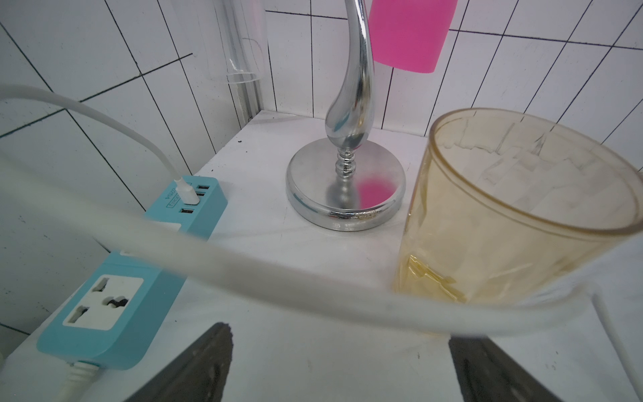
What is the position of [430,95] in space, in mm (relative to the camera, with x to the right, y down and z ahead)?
(149, -152, 344)

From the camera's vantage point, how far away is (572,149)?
106mm

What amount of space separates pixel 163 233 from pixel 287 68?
29.0cm

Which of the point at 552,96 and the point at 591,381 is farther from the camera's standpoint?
the point at 552,96

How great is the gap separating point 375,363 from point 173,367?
13.4 centimetres

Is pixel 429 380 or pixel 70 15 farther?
pixel 70 15

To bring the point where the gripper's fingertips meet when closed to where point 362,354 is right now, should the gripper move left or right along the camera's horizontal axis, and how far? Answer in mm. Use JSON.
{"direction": "right", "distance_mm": 21}

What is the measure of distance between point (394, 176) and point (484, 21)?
221 mm

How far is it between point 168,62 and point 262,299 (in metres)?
0.312

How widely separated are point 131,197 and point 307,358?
271mm

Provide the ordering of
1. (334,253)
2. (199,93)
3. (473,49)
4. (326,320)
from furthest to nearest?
(199,93) > (473,49) > (334,253) > (326,320)

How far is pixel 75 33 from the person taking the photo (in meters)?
0.201

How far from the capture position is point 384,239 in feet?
0.762

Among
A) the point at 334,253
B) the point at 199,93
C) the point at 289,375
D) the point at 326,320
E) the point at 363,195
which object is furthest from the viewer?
the point at 199,93

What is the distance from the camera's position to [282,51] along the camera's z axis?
34.5 centimetres

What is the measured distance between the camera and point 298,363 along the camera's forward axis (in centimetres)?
15.7

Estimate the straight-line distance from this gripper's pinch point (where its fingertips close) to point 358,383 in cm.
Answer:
8.6

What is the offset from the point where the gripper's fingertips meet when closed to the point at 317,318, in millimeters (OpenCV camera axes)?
(-12, 35, 82)

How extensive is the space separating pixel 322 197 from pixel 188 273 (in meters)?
0.136

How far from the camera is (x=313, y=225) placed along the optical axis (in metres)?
0.241

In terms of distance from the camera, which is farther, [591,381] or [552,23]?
[552,23]

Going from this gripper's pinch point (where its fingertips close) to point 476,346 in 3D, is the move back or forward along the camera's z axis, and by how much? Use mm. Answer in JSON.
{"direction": "back", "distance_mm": 19}

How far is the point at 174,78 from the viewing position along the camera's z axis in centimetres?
30.4

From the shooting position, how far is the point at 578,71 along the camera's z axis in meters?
0.300

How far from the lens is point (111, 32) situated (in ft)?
0.743

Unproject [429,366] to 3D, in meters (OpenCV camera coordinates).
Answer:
(0.067, 0.108, 0.158)

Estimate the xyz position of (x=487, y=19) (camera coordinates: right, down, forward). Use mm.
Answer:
(198, -221, 290)
